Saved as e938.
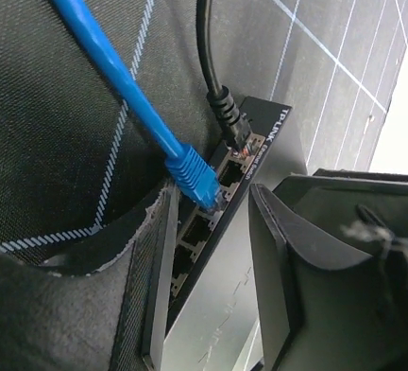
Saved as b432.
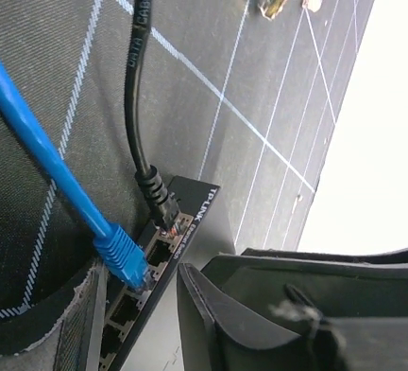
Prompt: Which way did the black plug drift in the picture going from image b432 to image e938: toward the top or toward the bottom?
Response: Toward the top

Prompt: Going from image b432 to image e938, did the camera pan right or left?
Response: Left

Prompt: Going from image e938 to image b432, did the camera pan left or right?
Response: Right

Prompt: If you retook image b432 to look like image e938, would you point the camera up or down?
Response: Down

